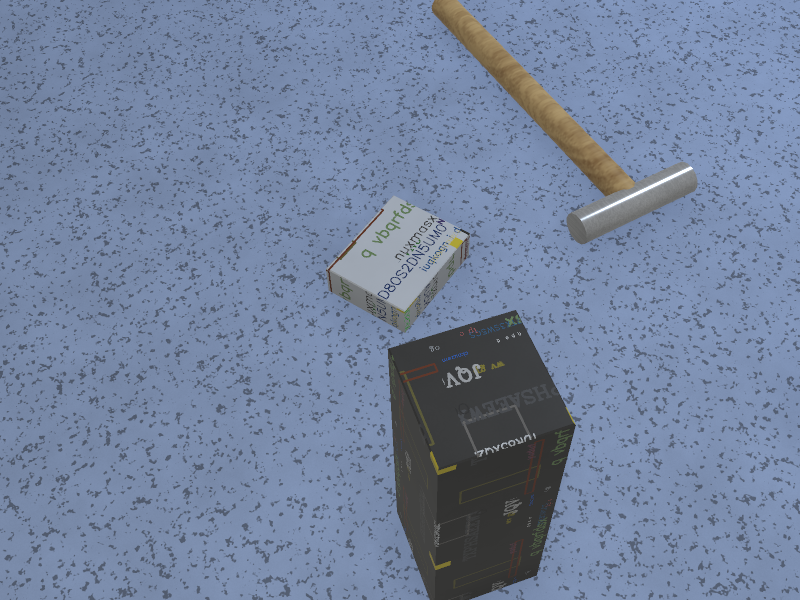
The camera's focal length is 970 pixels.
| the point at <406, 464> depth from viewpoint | 0.532 m. |
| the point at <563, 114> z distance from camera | 0.822 m. |
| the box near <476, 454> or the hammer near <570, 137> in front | The box. |
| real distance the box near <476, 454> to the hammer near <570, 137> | 0.433 m. |
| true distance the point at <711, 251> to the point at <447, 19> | 0.337 m. |
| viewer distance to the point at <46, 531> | 0.637 m. |
